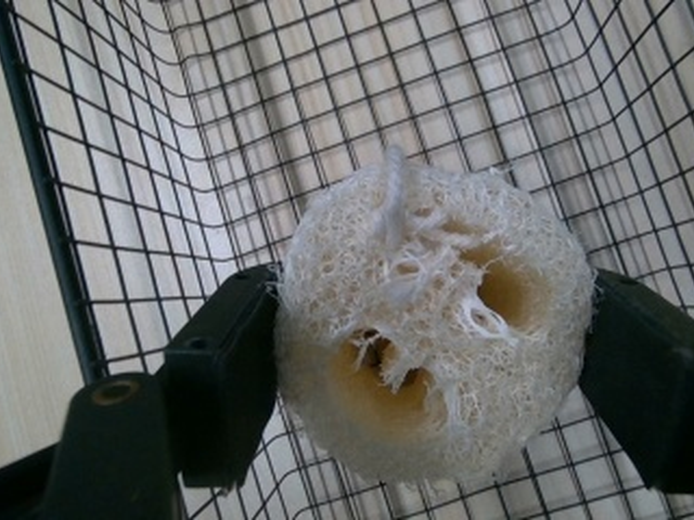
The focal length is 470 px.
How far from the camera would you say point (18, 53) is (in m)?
0.103

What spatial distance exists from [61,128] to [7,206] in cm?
3.7

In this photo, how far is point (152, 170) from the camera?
172 millimetres

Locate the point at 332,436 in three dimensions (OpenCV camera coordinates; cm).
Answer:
(-0.2, 2.9, 7.7)

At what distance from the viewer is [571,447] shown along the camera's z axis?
0.507ft

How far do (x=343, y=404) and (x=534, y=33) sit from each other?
0.502ft

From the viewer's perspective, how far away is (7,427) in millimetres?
189

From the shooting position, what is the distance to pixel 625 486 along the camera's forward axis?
15.0cm

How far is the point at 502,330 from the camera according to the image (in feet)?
0.237

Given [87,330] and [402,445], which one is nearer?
[402,445]

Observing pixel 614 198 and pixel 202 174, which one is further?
pixel 202 174

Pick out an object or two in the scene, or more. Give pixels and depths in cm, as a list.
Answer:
- loofah [432, 326]: 7.3 cm

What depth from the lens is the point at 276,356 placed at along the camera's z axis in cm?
8.2

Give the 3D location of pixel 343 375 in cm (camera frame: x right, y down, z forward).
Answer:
(0.0, 1.9, 7.6)

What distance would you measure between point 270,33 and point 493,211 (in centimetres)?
14.5

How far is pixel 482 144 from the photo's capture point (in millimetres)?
165

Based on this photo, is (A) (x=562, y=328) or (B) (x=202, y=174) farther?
(B) (x=202, y=174)

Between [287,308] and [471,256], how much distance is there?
3.0 centimetres
